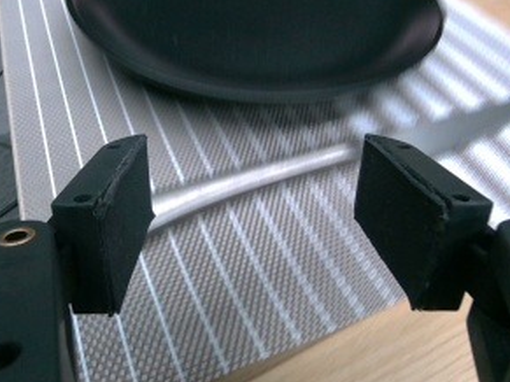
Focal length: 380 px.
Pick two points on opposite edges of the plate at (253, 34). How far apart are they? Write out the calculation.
Physical size ≈ 18.0 cm
Opposite edges: (86, 35), (440, 35)
Apparent size = 440 - 86 = 354 px
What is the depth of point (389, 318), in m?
0.13
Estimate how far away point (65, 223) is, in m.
0.07
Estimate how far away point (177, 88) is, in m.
0.17
